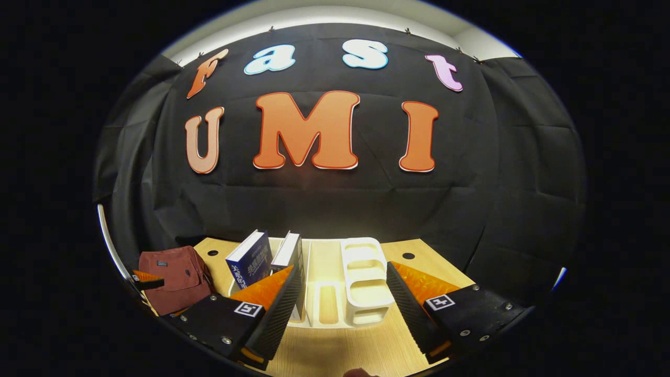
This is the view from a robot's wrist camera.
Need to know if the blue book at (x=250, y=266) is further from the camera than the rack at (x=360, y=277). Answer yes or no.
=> no
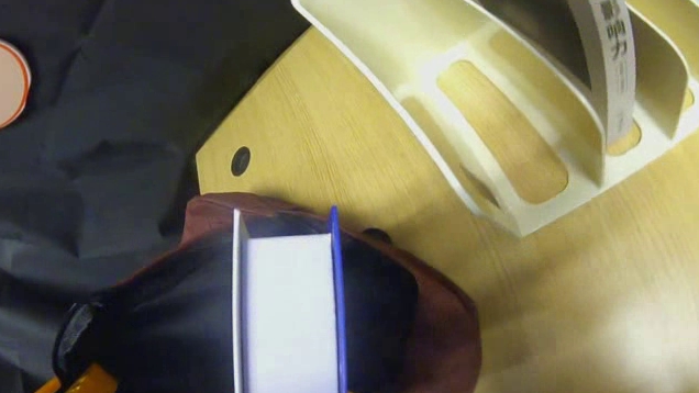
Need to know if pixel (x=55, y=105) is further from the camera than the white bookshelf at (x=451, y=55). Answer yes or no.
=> yes
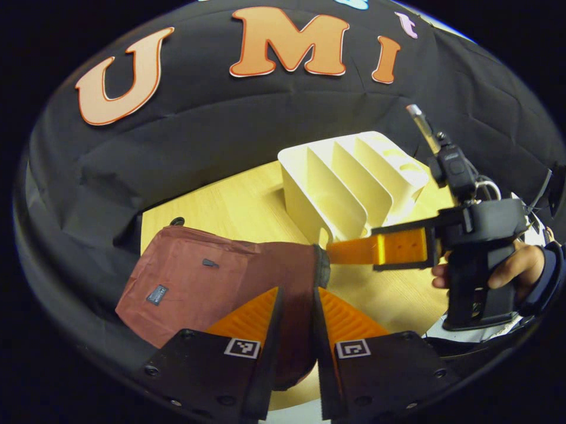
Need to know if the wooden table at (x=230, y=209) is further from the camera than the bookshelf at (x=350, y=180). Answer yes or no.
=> yes
